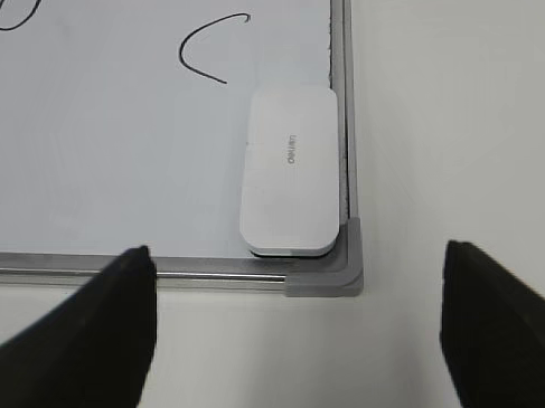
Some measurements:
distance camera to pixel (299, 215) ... 335 mm
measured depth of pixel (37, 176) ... 390 mm
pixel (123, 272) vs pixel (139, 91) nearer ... pixel (123, 272)
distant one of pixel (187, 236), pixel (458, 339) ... pixel (187, 236)
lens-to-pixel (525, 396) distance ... 81 mm
